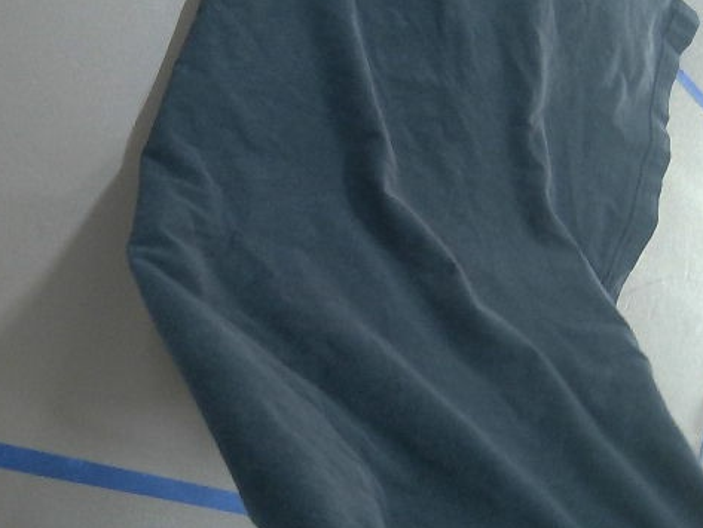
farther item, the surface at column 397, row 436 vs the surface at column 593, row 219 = surface at column 593, row 219
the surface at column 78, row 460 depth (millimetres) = 290
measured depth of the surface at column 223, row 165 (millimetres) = 323
